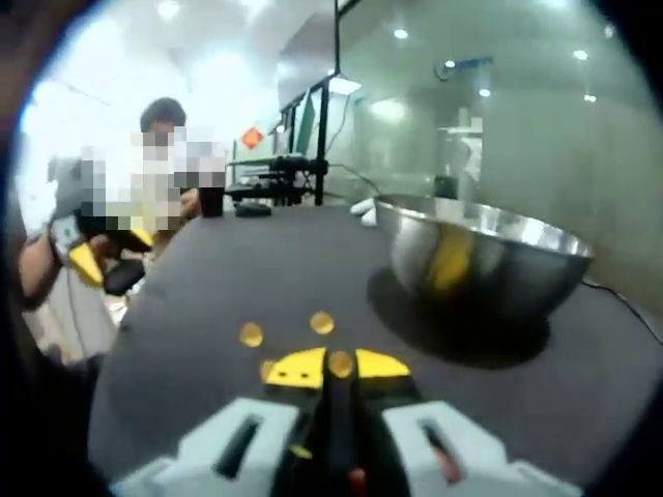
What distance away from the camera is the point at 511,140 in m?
0.381

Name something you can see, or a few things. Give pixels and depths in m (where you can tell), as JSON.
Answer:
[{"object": "dark table", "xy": [228, 270], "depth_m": 0.232}, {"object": "stainless steel bowl", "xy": [540, 271]}]

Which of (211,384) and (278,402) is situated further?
(211,384)

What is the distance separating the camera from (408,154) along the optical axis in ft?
2.499

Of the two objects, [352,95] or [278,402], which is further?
[352,95]

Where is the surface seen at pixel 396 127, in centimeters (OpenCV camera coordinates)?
(23.4, -51.7, 78.8)

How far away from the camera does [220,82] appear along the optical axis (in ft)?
7.011

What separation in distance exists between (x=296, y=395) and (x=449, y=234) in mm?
94

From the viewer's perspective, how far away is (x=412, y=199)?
0.228m

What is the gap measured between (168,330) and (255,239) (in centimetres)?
23.9

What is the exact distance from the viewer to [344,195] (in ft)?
4.125

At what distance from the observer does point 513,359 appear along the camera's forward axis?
0.110 meters

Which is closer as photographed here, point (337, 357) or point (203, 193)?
point (337, 357)

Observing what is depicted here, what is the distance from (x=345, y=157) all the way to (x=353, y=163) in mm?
106

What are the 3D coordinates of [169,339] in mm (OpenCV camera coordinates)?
(-128, 66, 115)

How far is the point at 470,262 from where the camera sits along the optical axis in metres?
0.092

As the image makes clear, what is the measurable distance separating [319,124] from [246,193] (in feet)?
3.520

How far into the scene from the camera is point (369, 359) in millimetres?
101
